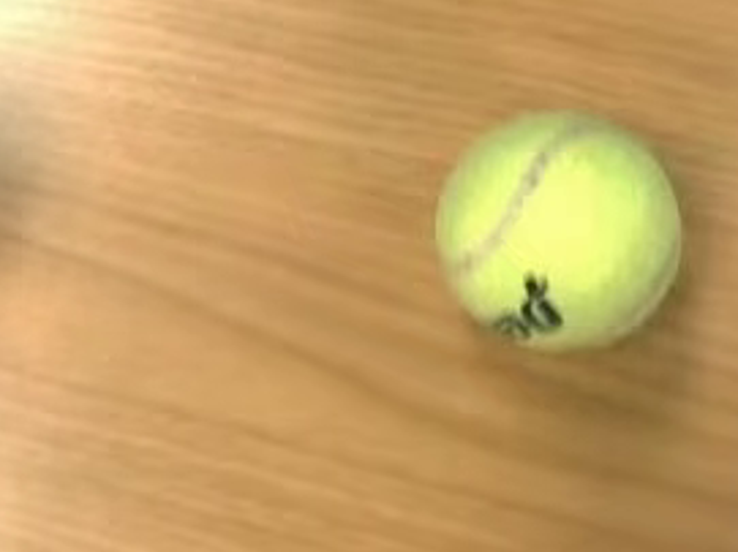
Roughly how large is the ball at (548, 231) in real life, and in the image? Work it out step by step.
True size ~ 6.1 cm
Endpoints: (437, 231), (679, 231)
Size in the image = 679 - 437 = 242 px
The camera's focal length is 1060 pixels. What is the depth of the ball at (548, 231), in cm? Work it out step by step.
Depth = focal length * true size / size in the image = 1060 * 6.1 / 242 = 26.7 cm
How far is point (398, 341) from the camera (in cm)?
31.7
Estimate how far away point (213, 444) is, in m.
0.312
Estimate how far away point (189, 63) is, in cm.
34.0
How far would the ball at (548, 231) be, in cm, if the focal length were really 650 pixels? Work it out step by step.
Depth = focal length * true size / size in the image = 650 * 6.1 / 242 = 16.4 cm
